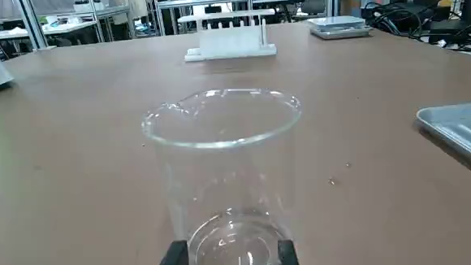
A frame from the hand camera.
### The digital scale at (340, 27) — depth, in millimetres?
884

